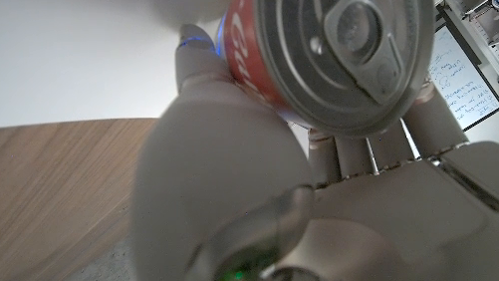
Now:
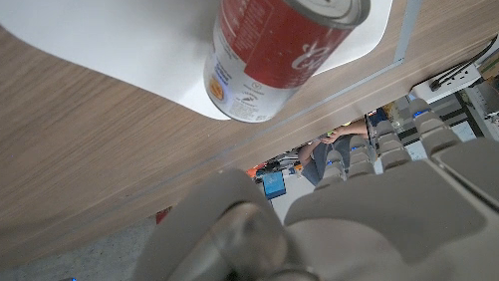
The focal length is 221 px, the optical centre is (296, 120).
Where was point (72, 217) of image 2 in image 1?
[73, 246]
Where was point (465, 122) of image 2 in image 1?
[444, 27]
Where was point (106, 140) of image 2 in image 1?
[63, 180]
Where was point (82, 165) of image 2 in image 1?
[50, 210]
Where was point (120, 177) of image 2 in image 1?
[105, 200]
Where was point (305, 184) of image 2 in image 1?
[299, 131]
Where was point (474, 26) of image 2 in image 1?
out of view
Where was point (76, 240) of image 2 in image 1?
[91, 255]
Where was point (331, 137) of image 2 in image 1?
hidden
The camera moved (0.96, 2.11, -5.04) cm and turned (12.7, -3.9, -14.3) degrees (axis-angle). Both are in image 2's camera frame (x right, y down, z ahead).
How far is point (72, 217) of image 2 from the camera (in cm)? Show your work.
Same point in image 1: (73, 246)
Lens distortion: small, but non-square pixels can throw off triangulation
Depth ≈ 48.3 cm
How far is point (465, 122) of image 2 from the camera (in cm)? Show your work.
Same point in image 1: (444, 27)
Lens distortion: small, but non-square pixels can throw off triangulation
Depth ≈ 189.7 cm
